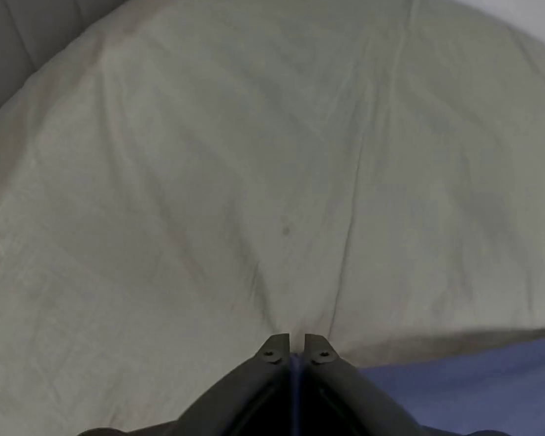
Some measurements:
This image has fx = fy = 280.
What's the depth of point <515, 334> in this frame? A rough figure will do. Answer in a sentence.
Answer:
As far as I can tell, point <515, 334> is 13 cm from the camera.
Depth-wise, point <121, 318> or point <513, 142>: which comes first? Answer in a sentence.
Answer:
Comparing how far point <121, 318> and point <513, 142> are from the camera, the nearer is point <121, 318>.
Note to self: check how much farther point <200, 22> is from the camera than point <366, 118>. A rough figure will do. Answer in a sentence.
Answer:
From the camera, point <200, 22> is more distant than point <366, 118> by 11 cm.
